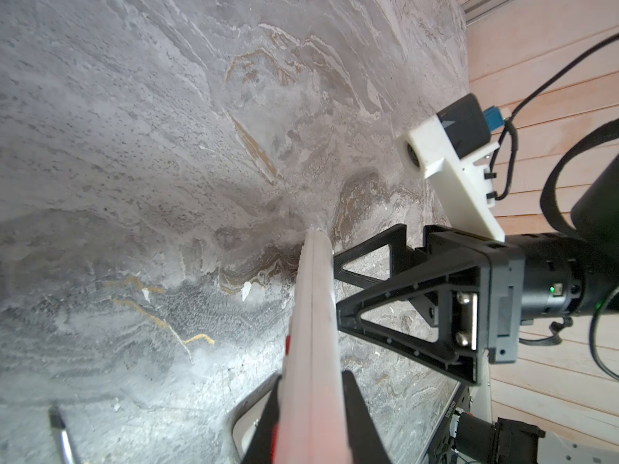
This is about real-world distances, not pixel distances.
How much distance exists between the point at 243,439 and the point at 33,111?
0.670 ft

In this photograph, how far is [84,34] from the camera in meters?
0.129

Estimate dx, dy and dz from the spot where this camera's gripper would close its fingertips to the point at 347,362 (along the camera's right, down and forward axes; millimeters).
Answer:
(40, 75, 176)

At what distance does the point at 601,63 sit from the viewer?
0.494 metres

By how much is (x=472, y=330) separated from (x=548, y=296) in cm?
7.5

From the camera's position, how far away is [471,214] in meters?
0.171

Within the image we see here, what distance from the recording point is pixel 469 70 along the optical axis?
63.0 centimetres

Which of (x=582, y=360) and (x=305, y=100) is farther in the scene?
(x=582, y=360)

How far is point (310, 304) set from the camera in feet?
0.339

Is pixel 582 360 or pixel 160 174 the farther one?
pixel 582 360

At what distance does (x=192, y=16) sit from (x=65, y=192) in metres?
0.122

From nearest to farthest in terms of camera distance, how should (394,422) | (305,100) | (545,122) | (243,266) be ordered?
1. (243,266)
2. (305,100)
3. (394,422)
4. (545,122)

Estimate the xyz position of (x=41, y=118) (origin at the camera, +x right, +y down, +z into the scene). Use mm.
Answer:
(-119, -47, 118)

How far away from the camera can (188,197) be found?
0.528 ft

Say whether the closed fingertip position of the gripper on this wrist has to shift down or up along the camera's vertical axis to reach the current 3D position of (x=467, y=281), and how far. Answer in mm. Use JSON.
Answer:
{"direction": "up", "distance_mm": 30}

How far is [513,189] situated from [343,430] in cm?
74.4

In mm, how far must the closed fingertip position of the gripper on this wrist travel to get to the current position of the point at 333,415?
32

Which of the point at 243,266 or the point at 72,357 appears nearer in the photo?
the point at 72,357

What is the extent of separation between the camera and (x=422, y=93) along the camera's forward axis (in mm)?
407

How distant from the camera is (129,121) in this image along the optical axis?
0.462 feet

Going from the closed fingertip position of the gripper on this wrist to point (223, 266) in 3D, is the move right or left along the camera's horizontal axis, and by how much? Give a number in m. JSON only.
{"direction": "left", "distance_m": 0.058}

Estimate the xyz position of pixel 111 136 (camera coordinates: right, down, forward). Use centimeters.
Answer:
(-10.1, -4.6, 13.5)

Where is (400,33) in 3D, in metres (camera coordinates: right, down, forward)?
(0.124, -0.249, 0.357)

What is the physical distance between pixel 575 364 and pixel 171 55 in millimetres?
908

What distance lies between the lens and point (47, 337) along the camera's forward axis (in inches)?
4.60

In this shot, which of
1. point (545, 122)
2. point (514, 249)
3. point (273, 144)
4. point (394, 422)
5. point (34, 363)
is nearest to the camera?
point (34, 363)

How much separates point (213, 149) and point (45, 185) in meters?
0.083
